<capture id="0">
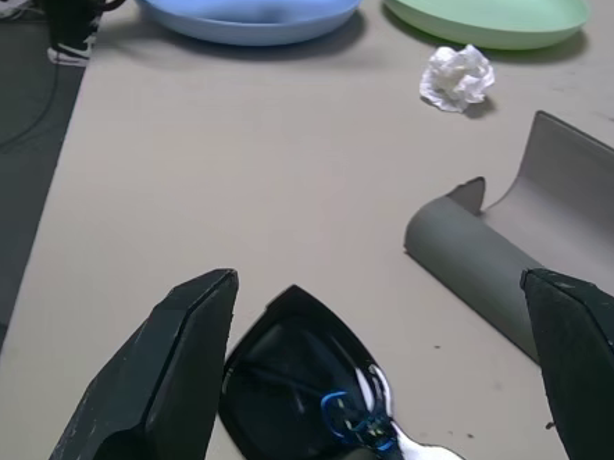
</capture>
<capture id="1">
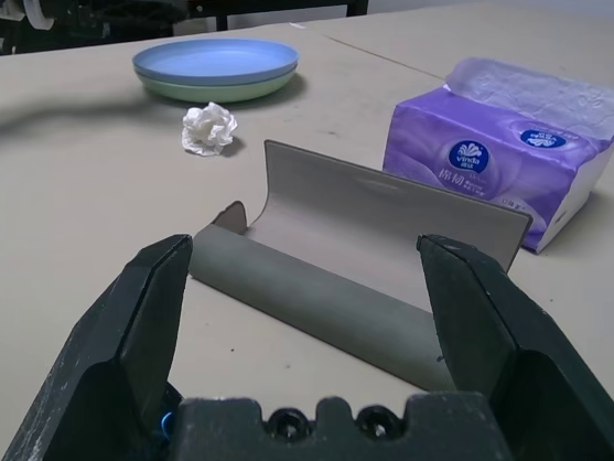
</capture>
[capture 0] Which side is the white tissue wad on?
right

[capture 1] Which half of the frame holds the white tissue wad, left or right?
left

